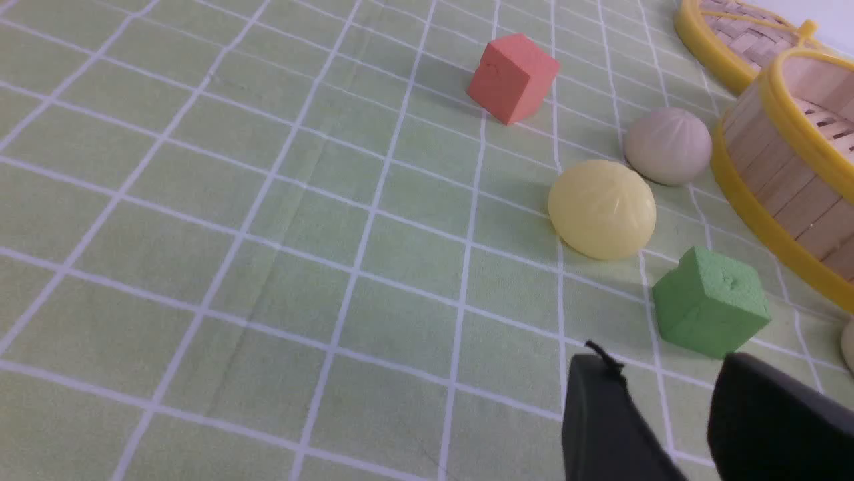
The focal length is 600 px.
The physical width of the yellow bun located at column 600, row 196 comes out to 2.0 in.
